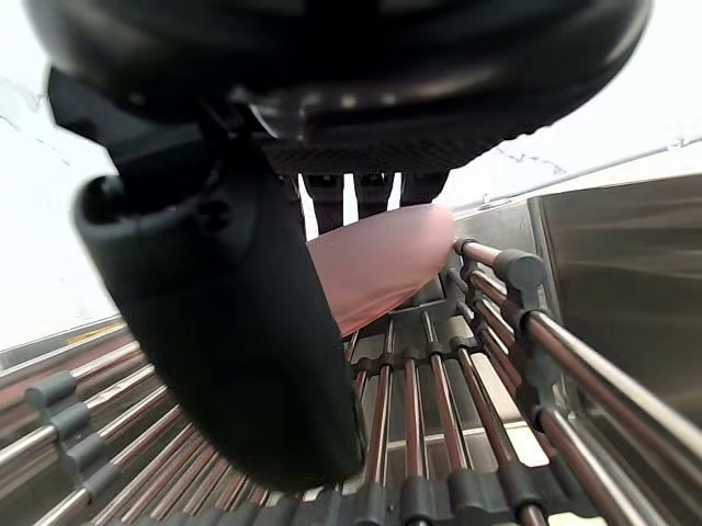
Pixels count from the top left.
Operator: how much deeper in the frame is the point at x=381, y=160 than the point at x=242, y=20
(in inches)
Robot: Roughly 1.2 inches.
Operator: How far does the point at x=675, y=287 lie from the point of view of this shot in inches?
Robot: Looks like 6.4 inches.
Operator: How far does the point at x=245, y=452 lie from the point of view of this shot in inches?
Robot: Around 2.7 inches.
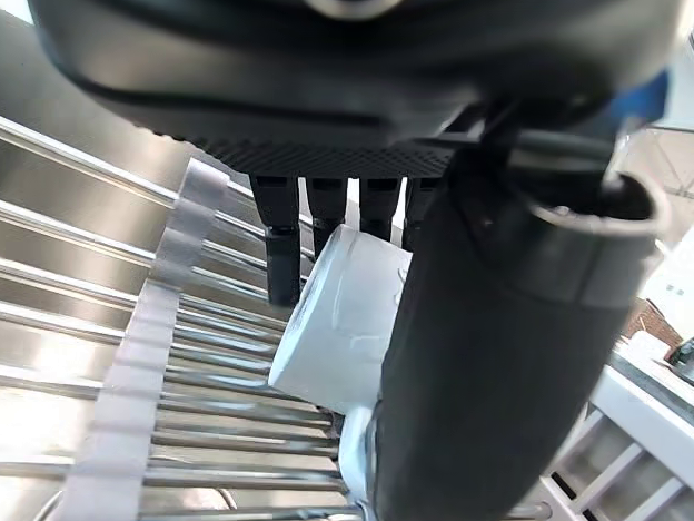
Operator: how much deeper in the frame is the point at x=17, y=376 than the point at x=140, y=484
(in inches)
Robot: Roughly 1.5 inches.
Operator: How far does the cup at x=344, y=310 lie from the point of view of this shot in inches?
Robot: Looks like 4.1 inches.
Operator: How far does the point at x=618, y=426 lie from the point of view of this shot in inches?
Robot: Around 6.2 inches.
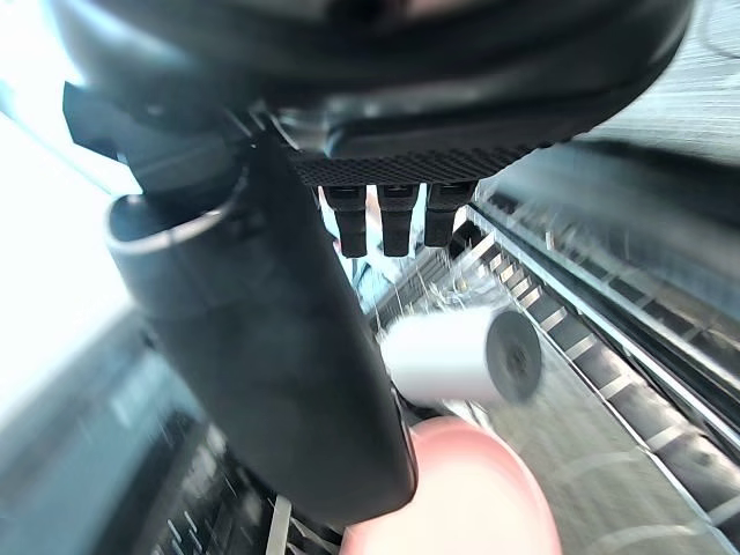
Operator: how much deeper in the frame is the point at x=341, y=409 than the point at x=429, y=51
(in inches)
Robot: Roughly 0.9 inches.
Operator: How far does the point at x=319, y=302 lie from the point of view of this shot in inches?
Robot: Looks like 2.4 inches.
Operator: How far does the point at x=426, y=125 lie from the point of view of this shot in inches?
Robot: Around 2.1 inches.
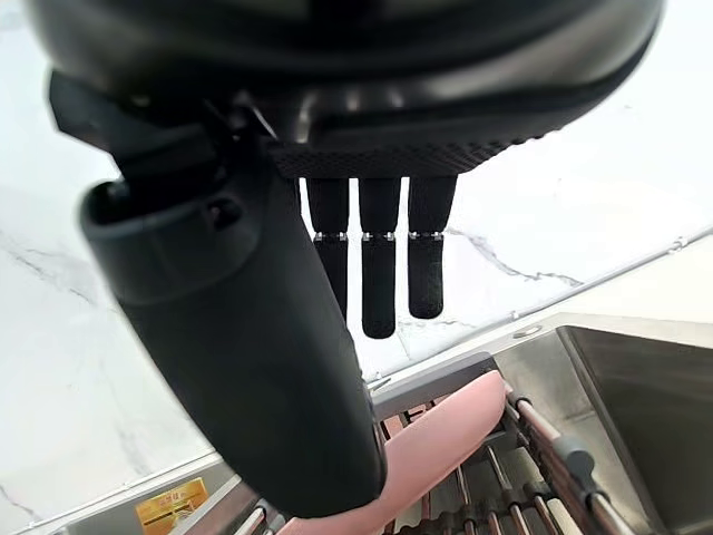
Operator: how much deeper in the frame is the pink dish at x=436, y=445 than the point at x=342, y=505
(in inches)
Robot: Roughly 3.3 inches.
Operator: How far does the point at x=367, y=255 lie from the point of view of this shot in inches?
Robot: Looks like 5.5 inches.
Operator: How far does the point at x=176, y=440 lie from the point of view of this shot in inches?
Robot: Around 22.1 inches.
